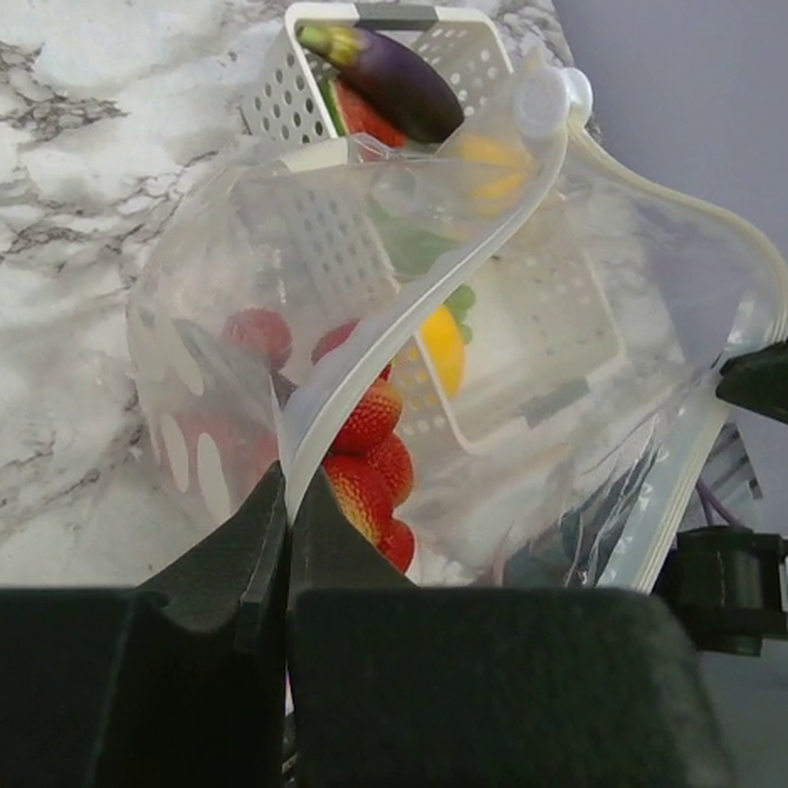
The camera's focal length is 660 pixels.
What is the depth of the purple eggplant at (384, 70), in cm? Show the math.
Real size ≈ 4.2 cm
Opposite edges: (363, 95), (405, 47)
Apparent size = √((405 − 363)² + (95 − 47)²) = 64 px
Depth = focal length × real size / apparent size = 660 × 4.2 / 64 = 43.3 cm
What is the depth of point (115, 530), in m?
0.353
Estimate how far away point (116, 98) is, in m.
0.406
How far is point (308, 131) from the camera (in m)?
0.405
